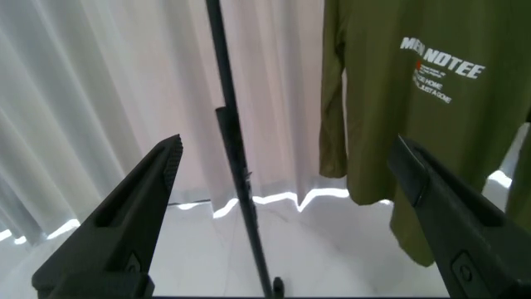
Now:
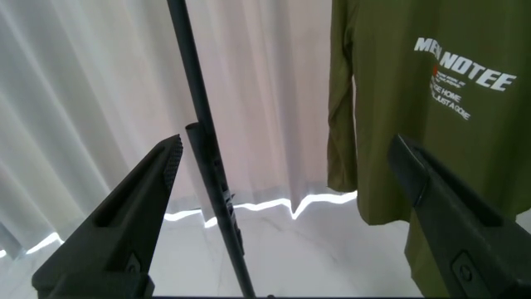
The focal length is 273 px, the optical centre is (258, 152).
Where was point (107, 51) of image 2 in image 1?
[131, 48]
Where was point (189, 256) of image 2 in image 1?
[200, 242]
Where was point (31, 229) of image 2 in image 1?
[51, 215]
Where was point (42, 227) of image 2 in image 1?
[63, 213]
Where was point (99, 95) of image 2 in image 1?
[121, 89]
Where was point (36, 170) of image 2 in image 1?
[59, 158]
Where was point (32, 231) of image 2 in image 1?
[53, 216]
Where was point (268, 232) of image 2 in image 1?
[274, 222]
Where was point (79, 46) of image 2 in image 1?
[105, 44]
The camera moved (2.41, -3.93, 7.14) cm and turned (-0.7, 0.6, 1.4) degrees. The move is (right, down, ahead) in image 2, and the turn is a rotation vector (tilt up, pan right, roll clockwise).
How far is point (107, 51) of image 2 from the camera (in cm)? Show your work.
Match in image 1: (131, 48)
Lens distortion: small
Corrected for the turn = (131, 48) rotated by (0.7, -0.6, -1.4) degrees = (124, 47)
Shift in x = 124 - 107 = 17 px
Pixels from centre = 124 - 258 = -134 px
Depth = (focal length × move right - pixels from centre × move ahead) / shift = (273 × 2.41 - (-134) × 7.14) / 17 = (657.93 - (-956.76)) / 17 = 1614.69 / 17 = 95.0 cm
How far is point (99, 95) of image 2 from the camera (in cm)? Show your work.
Match in image 1: (121, 89)
Lens distortion: small
Corrected for the turn = (121, 89) rotated by (0.7, -0.6, -1.4) degrees = (115, 89)
Shift in x = 115 - 99 = 16 px
Pixels from centre = 115 - 258 = -143 px
Depth = (focal length × move right - pixels from centre × move ahead) / shift = (273 × 2.41 - (-143) × 7.14) / 16 = (657.93 - (-1021.02)) / 16 = 1678.95 / 16 = 104.9 cm
